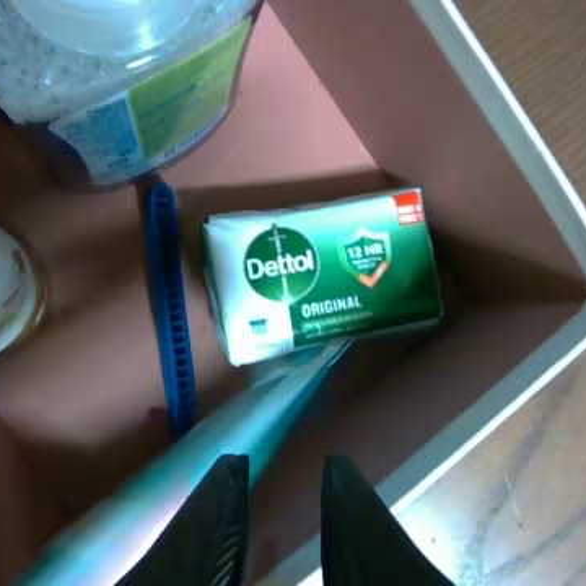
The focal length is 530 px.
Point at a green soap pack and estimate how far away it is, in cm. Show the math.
Position in the image: (321, 269)
Edges: (211, 293), (432, 254)
Apparent size = sqrt((432 - 211)^2 + (293 - 254)^2) = 224 px
Physical size: about 8.7 cm
Distance = focal length * physical size / apparent size = 530 * 8.7 / 224 = 20.6 cm
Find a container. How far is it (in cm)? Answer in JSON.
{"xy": [378, 108], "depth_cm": 19.9}
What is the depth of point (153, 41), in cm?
11.5
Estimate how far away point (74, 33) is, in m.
0.107
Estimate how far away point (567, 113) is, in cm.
25.0
